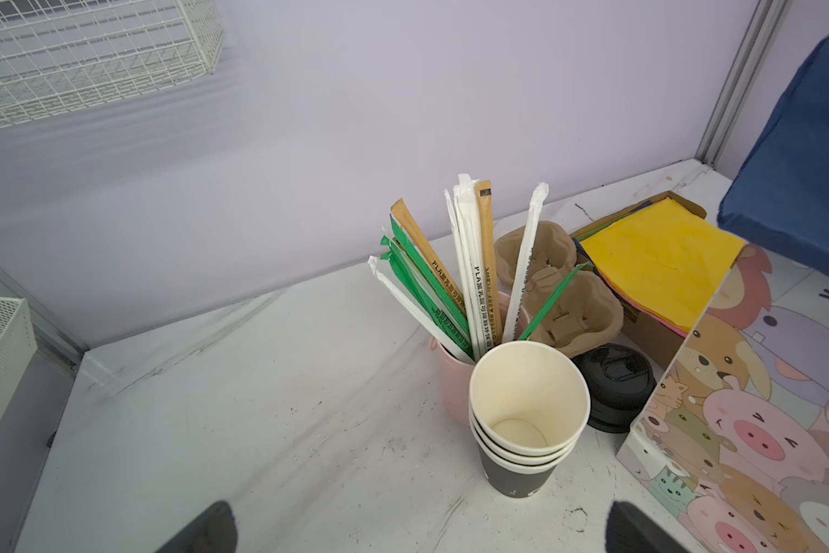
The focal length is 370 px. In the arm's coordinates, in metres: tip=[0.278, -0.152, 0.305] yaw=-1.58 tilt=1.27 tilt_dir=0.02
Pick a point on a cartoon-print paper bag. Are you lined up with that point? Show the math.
Cartoon-print paper bag: at (793, 441)
Spot straight below the gripper: below the image
Gap right in the image ≈ 0.200 m
Gap up in the image ≈ 0.070 m
Image right, in the arm's axes = (cos(yaw), sin(yaw)) = (cos(-1.58), sin(-1.58)) = (-0.009, -1.000)
Image up, in the arm's axes = (-sin(yaw), cos(yaw)) = (1.000, -0.009)
Move = gap right × image right + gap up × image up = 0.200 × (-0.009, -1.000) + 0.070 × (1.000, -0.009) = (0.068, -0.201) m
New position = tip + move = (0.278, -0.152) + (0.068, -0.201) = (0.346, -0.353) m
Length of the move = √(0.068² + (-0.201)²) = 0.212 m
Lined up (within 0.02 m)? 0.212 ≥ 0.02, so no
